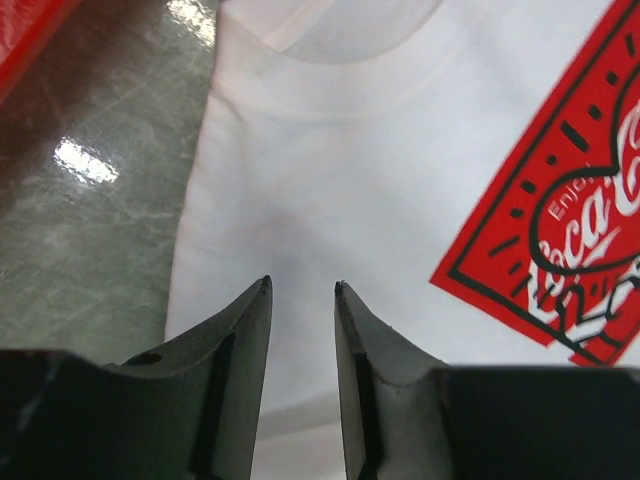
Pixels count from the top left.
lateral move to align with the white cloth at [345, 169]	Right 2 cm
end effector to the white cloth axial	8 cm
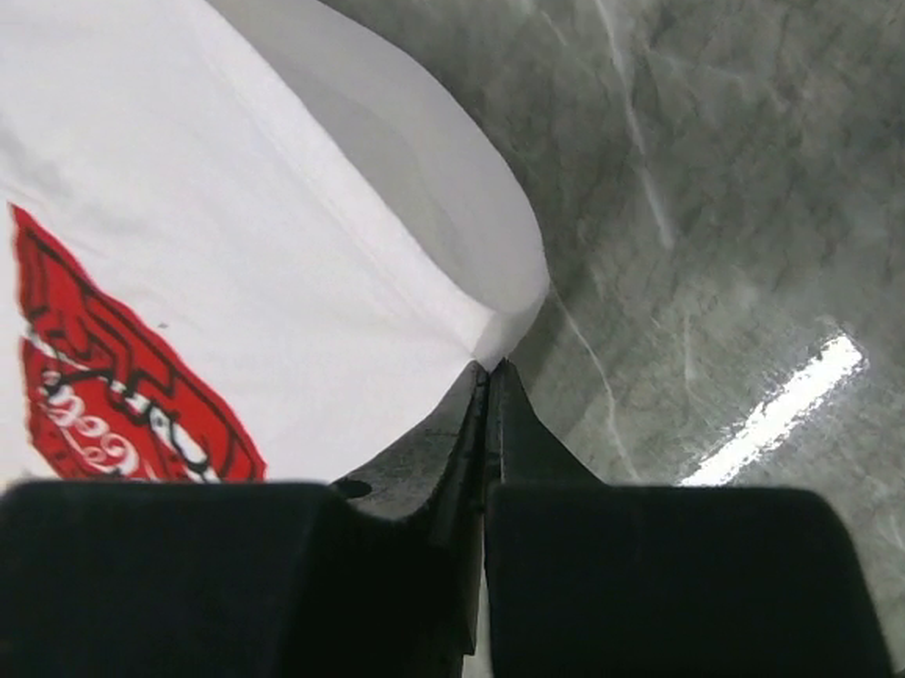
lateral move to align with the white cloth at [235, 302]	Left 13 cm
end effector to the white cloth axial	10 cm
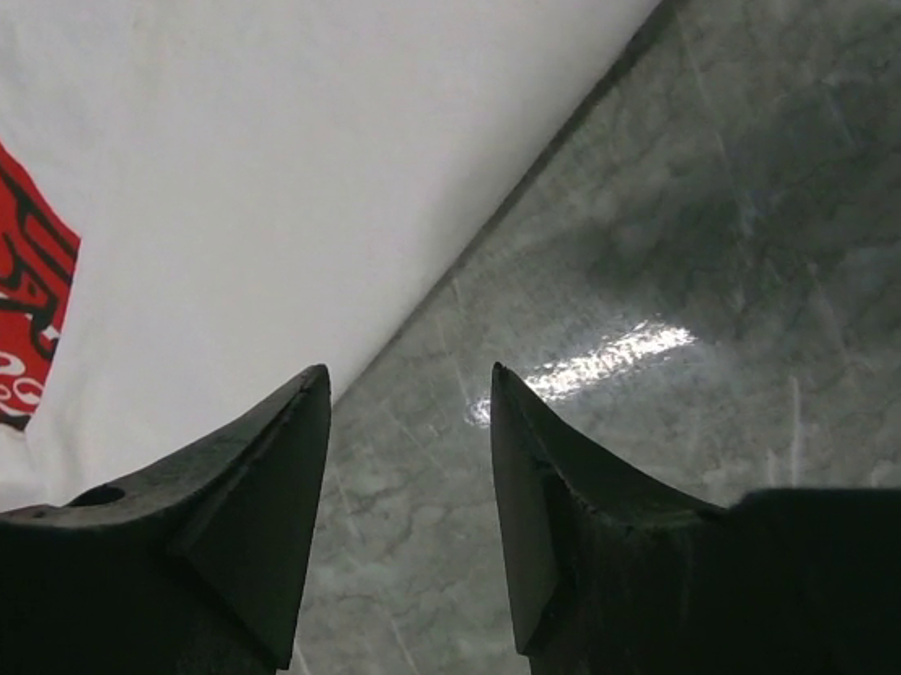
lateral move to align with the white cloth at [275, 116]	Left 4 cm
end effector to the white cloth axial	9 cm
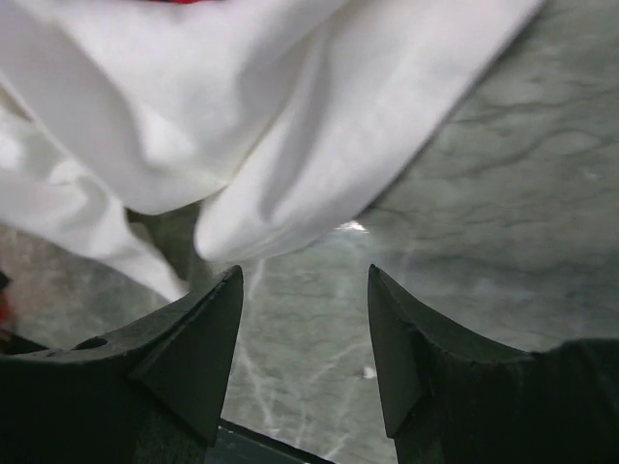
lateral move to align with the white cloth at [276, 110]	Left 1 cm
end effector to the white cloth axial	5 cm
